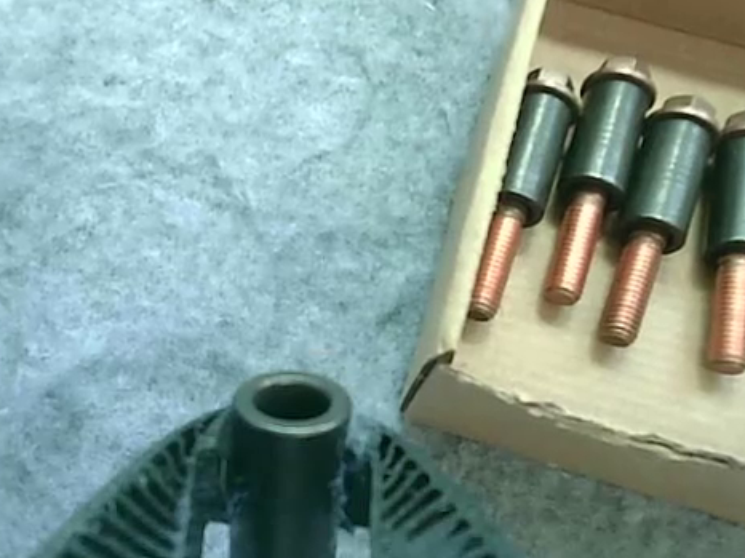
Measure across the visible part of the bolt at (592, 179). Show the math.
Actual size ≈ 1.6 cm
Edge pixels: (563, 170), (624, 190)
Apparent size = √((624 - 563)² + (190 - 170)²) = 64 px
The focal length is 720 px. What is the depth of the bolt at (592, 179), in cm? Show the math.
Distance from the camera = focal length × actual size / apparent size = 720 × 1.6 / 64 = 18.0 cm
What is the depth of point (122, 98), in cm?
21.3
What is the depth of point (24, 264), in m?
0.190
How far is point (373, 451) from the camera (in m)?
0.114
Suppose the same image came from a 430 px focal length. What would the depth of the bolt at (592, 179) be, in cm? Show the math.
Distance from the camera = focal length × actual size / apparent size = 430 × 1.6 / 64 = 10.8 cm
